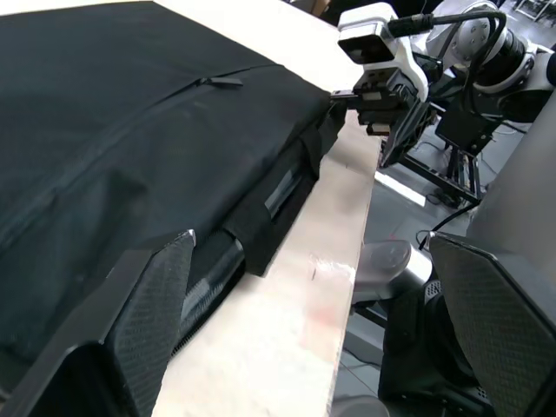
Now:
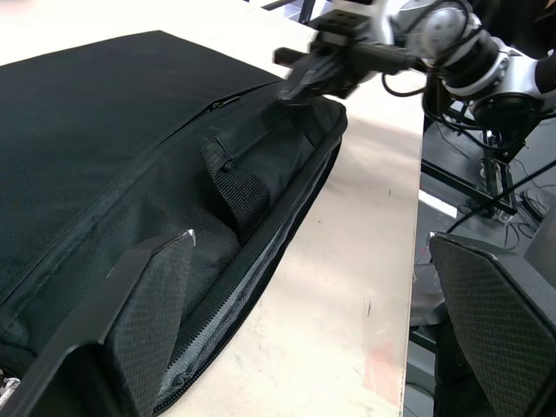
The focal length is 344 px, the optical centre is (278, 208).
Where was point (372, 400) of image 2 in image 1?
[309, 356]
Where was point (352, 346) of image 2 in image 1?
[295, 309]
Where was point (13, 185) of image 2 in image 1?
out of view
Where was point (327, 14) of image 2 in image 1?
out of view
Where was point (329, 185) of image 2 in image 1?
hidden
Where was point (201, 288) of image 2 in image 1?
hidden
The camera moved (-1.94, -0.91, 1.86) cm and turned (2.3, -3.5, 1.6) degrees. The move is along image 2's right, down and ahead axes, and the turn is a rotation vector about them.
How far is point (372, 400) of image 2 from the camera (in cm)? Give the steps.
In image 1: (309, 356)
Lens distortion: small
With the camera's turn undone = (309, 356) rotated by (-2.3, 3.5, -1.6) degrees = (336, 373)
Parallax in x = 336 - 372 = -36 px
Pixels from centre = 336 - 278 = 58 px
Depth = (focal length · move right - pixels from centre · move ahead) / parallax = (344 · (-1.94) - 58 · 1.86) / (-36) = (-667.36 - 107.88) / (-36) = -775.24 / (-36) = 21.5 cm
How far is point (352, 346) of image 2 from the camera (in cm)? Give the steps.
In image 1: (295, 309)
Lens distortion: small
With the camera's turn undone = (295, 309) rotated by (-2.3, 3.5, -1.6) degrees = (320, 324)
Parallax in x = 320 - 352 = -32 px
Pixels from centre = 320 - 278 = 42 px
Depth = (focal length · move right - pixels from centre · move ahead) / parallax = (344 · (-1.94) - 42 · 1.86) / (-32) = (-667.36 - 78.12) / (-32) = -745.48 / (-32) = 23.3 cm
